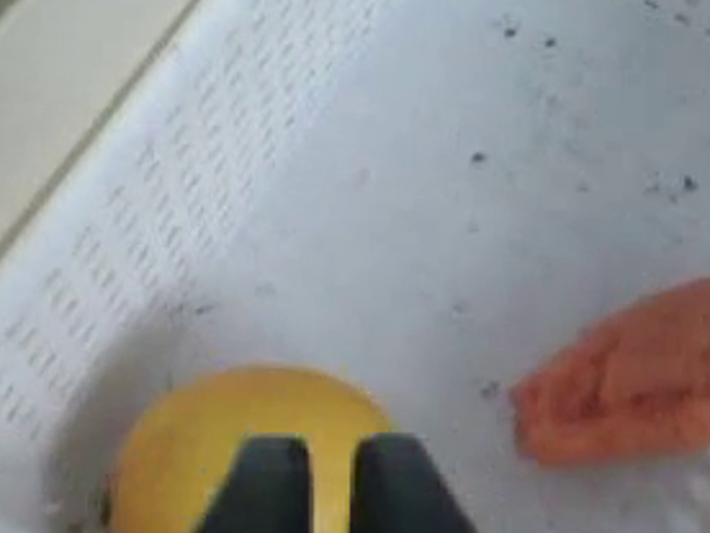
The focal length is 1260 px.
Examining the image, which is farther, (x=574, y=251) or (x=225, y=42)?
(x=574, y=251)

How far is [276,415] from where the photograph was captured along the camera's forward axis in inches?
9.52

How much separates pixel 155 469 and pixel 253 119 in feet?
0.265

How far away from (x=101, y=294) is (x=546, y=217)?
0.118 meters

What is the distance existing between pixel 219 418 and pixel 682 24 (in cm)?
16.8

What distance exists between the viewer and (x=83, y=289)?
0.772ft

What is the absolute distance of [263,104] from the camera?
278 mm

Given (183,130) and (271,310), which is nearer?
(183,130)

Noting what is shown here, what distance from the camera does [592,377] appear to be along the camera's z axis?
27.5cm

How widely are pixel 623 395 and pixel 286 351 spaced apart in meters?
0.078

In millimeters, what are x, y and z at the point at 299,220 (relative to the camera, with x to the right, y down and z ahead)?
(-14, -11, 309)

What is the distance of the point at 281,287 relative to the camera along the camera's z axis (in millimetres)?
302

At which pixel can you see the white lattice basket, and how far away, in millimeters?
[255,122], 279 millimeters

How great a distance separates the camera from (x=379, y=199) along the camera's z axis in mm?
312

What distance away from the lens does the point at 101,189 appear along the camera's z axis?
219mm

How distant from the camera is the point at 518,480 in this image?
0.287 m

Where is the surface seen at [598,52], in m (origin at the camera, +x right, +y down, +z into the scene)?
(0.063, -0.056, 0.329)

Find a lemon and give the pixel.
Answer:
(183, 472)
